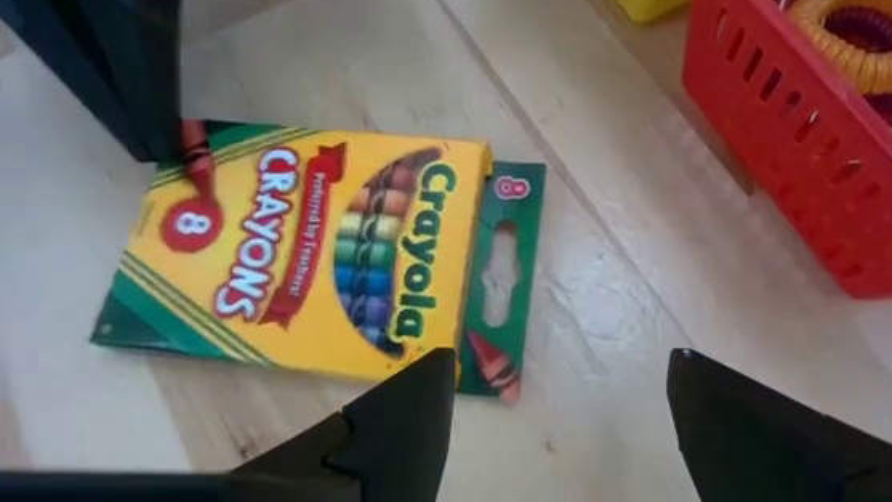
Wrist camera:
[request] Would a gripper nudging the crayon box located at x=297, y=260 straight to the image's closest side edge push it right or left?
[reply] left
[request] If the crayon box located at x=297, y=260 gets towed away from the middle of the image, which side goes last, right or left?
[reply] right
